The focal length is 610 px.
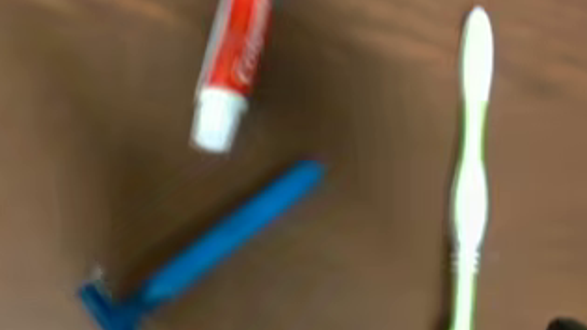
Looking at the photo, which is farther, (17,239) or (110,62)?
(110,62)

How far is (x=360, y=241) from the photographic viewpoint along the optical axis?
27.5 centimetres

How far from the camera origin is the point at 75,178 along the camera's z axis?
0.857 feet

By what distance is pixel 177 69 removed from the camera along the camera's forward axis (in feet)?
0.929

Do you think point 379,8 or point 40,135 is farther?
point 379,8

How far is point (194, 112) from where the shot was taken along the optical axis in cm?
27.9

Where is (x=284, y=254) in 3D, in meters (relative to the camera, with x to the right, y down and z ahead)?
(-0.005, 0.039, 0.268)

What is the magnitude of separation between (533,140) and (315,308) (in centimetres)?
13.5

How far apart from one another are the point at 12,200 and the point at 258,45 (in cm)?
13.0

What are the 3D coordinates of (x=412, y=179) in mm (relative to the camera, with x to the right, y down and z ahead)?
(54, 7, 287)

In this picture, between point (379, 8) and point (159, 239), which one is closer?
point (159, 239)

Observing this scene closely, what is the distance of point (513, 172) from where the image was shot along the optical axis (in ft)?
0.974

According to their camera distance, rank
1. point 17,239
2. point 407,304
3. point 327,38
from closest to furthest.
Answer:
point 17,239, point 407,304, point 327,38

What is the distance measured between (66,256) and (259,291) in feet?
0.276

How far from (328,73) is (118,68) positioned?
101 mm

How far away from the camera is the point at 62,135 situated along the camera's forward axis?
265mm

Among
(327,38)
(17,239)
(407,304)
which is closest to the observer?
(17,239)

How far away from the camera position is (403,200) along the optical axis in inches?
11.17

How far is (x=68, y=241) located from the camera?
253 mm

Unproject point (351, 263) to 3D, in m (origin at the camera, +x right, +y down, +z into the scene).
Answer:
(0.024, 0.043, 0.272)

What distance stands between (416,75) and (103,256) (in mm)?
171

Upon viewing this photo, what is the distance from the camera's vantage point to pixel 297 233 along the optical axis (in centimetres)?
27.1

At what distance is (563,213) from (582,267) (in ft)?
0.083
